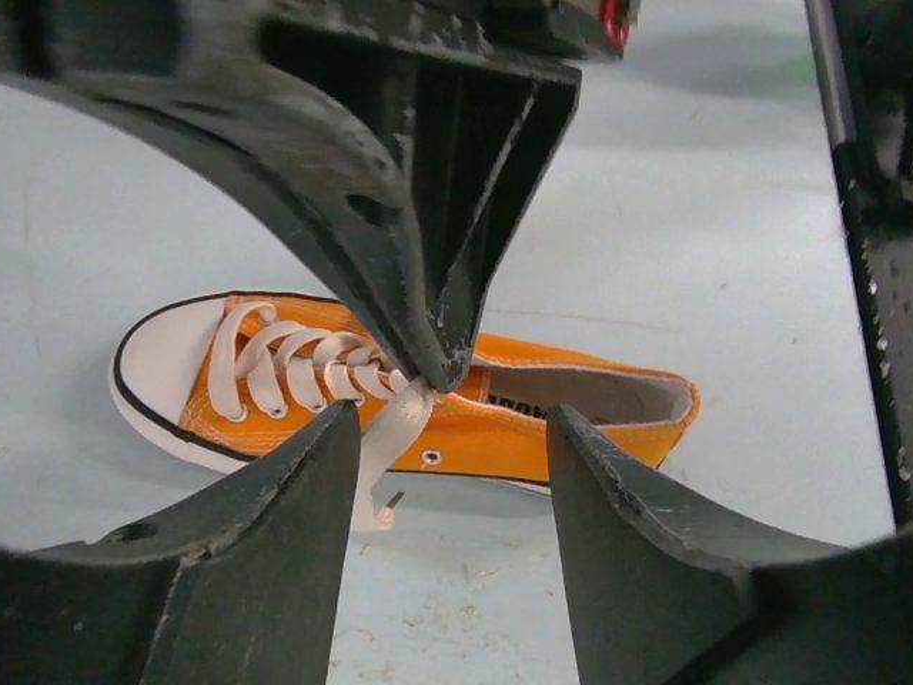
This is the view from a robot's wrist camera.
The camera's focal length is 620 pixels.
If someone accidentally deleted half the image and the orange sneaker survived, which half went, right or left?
Right
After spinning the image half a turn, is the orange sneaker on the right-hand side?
Yes
